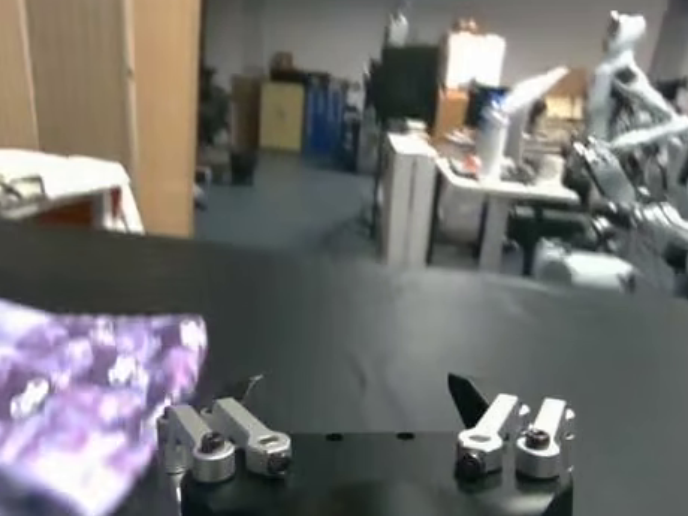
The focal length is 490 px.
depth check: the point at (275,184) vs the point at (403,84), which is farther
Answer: the point at (275,184)
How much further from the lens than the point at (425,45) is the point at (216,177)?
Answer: about 3.07 m
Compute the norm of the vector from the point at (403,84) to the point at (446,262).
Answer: about 1.39 m
